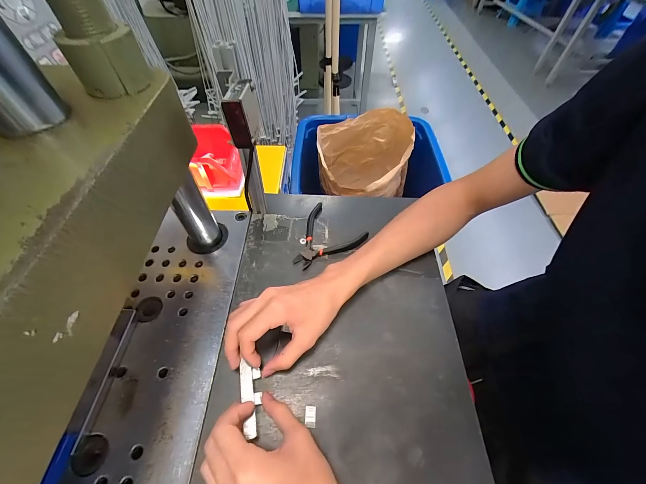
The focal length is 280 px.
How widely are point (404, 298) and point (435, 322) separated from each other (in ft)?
0.17

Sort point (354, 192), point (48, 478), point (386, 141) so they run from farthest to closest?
point (386, 141)
point (354, 192)
point (48, 478)

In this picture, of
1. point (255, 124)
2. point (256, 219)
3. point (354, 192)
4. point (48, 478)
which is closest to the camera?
point (48, 478)

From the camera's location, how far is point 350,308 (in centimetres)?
37.7

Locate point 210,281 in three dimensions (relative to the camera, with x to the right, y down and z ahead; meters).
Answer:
(-0.161, 0.056, 0.398)

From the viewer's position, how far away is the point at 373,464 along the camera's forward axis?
0.28m

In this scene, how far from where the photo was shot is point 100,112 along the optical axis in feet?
0.77

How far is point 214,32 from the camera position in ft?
3.09

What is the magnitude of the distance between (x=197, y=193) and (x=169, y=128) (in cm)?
9.3

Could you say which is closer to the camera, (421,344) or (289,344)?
(289,344)

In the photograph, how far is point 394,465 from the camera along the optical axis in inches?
11.08

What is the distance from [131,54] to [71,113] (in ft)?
0.23

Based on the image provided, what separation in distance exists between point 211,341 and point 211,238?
155mm

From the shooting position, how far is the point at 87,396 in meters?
0.30

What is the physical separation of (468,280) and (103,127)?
2.179 feet

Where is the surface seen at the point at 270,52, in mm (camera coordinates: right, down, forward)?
(-201, -734, 1071)

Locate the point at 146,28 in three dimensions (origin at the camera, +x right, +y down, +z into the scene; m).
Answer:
(-0.675, -0.816, 1.056)

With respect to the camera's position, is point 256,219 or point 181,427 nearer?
point 181,427

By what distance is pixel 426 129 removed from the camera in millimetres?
1033

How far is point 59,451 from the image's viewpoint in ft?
0.91

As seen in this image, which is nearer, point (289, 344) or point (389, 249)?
point (289, 344)

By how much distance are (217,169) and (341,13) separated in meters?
1.66

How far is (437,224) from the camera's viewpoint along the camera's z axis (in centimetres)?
39.5
